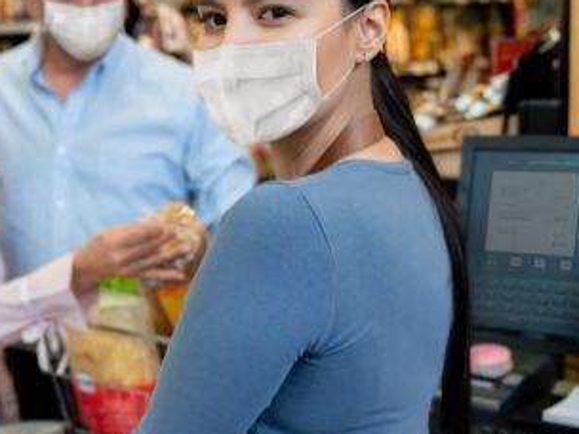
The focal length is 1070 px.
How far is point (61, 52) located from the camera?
253 cm

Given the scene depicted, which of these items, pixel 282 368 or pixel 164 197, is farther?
pixel 164 197

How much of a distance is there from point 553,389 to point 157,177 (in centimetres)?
109

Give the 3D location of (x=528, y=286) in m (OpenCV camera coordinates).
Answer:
(0.40, 0.12, 1.82)

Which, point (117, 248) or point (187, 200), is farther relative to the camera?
point (187, 200)

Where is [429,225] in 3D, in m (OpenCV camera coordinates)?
(0.14, 0.01, 1.12)

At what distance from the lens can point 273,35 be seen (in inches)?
42.7

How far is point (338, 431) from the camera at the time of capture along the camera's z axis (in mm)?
1026

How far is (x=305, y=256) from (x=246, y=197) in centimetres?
8

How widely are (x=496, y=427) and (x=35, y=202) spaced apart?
1.28m

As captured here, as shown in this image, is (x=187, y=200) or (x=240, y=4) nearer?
(x=240, y=4)

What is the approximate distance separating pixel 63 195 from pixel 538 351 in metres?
1.20

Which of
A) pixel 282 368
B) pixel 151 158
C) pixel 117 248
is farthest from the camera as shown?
pixel 151 158

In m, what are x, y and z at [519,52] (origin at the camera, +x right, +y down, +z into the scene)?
(0.59, -0.42, 2.82)

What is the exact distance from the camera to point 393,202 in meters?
1.06

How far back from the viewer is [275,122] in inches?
46.1

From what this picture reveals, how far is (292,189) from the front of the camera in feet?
3.22

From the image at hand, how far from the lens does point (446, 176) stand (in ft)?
8.39

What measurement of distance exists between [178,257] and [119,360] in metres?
0.19

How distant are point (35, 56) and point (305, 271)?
1.77 meters

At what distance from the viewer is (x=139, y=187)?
2538 millimetres

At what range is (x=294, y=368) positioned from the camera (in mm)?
1007

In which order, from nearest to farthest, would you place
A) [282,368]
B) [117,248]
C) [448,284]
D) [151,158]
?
[282,368] < [448,284] < [117,248] < [151,158]
